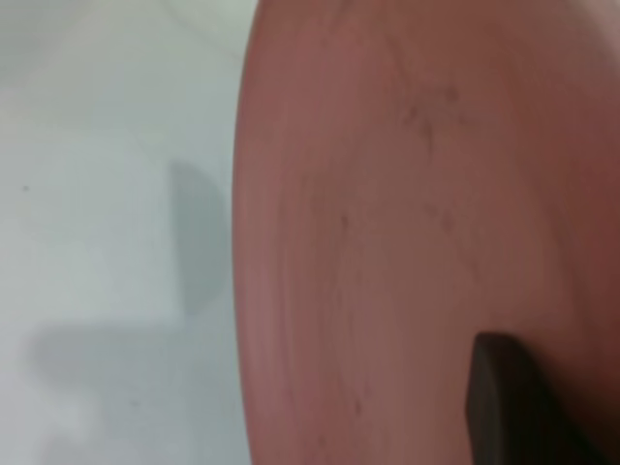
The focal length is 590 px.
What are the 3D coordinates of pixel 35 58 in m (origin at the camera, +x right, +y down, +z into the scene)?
(-0.149, -0.099, 0.328)

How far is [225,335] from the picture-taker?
1.149 ft

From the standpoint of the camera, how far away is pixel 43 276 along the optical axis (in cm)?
31.6

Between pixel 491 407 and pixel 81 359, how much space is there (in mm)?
265

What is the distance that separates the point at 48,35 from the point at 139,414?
21.7 cm

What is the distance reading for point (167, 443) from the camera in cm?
33.0

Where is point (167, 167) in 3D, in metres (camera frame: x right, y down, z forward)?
(-0.081, -0.042, 0.349)

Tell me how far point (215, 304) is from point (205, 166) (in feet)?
0.276

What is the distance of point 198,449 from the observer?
336mm

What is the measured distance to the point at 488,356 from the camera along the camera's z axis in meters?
0.115

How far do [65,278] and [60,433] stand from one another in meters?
0.081

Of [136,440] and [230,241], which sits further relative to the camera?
[230,241]

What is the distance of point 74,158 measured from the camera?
1.080 ft

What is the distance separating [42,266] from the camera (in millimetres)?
316

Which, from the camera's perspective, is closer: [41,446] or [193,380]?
[41,446]

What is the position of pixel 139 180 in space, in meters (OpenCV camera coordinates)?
(-0.096, -0.033, 0.341)

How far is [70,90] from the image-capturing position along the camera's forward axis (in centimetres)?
33.3

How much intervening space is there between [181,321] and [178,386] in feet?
0.120

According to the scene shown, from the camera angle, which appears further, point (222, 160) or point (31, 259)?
point (222, 160)

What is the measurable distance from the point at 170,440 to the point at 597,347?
0.279 m

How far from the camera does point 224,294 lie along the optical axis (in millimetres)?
353
